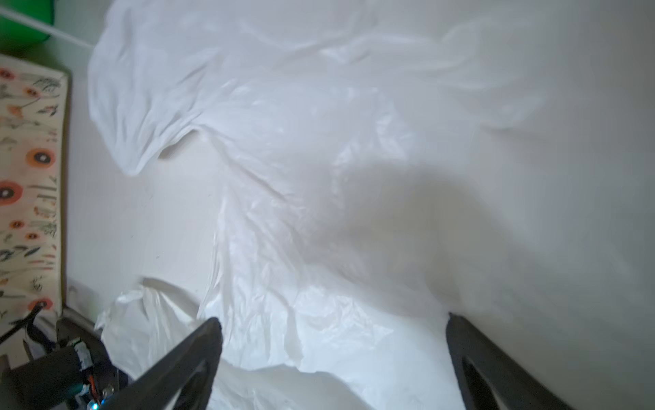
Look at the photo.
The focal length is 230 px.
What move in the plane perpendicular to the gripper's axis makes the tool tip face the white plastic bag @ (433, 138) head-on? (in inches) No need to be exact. Jog 2 inches to the right and 2 inches up.
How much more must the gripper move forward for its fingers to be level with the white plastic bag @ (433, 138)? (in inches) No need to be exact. 3 inches.
